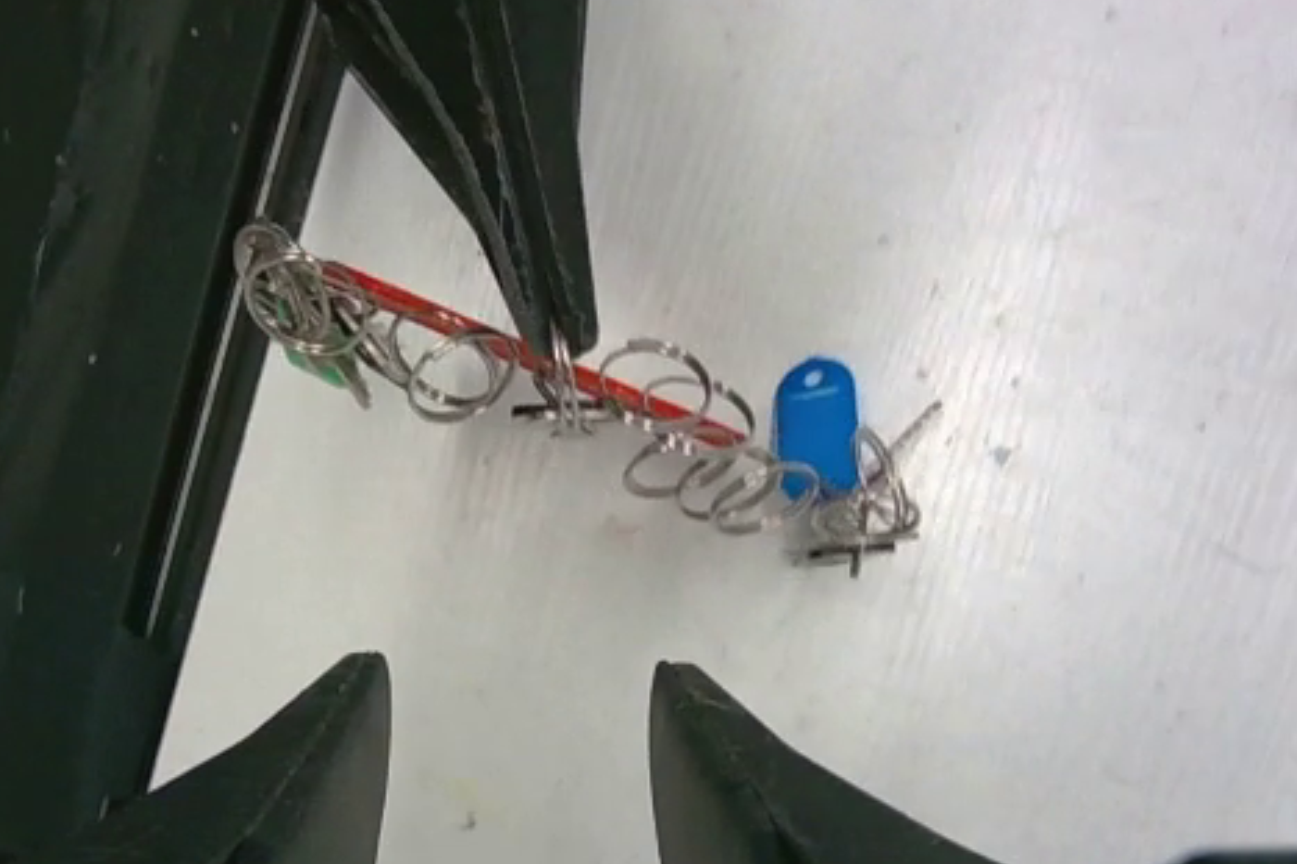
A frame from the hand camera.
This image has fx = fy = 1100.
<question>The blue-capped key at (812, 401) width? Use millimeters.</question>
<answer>approx. 22 millimeters</answer>
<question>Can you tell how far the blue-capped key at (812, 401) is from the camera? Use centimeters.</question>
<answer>approx. 30.0 centimeters</answer>
